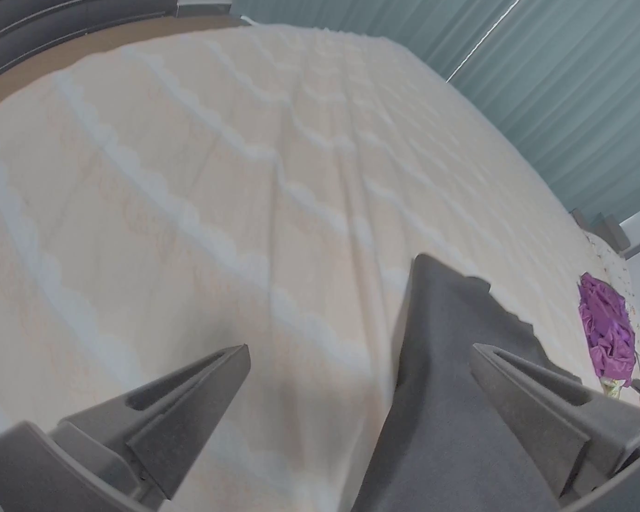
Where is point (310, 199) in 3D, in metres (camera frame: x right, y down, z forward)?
(-0.007, -0.041, 0.173)

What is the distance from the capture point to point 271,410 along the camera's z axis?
0.103 metres

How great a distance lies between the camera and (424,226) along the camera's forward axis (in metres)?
0.216

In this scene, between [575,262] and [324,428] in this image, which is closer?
[324,428]

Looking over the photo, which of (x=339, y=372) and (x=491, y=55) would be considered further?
(x=491, y=55)

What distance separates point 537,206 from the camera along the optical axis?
51.7 centimetres

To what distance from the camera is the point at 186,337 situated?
0.104m

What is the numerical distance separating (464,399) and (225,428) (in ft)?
0.429

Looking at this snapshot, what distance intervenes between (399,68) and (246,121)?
59.8cm

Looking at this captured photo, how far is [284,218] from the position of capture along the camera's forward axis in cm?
15.7

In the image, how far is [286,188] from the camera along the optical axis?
169 millimetres

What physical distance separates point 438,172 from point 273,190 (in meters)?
0.239

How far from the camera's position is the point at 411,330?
0.140 metres

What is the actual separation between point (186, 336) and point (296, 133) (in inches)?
7.10

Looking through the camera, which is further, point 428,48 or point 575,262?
point 428,48

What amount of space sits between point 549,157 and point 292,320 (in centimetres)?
181.4

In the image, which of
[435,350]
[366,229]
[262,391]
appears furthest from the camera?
[366,229]

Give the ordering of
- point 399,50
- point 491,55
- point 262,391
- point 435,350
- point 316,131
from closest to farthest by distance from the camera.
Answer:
point 262,391 < point 435,350 < point 316,131 < point 399,50 < point 491,55

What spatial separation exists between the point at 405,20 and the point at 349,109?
138.2 centimetres

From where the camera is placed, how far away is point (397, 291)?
0.166 m

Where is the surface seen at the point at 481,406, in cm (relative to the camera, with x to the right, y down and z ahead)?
(10.0, 10.1, 12.1)

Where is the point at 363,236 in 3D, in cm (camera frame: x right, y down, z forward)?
(3.0, -1.4, 16.8)

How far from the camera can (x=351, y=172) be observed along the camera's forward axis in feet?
0.637
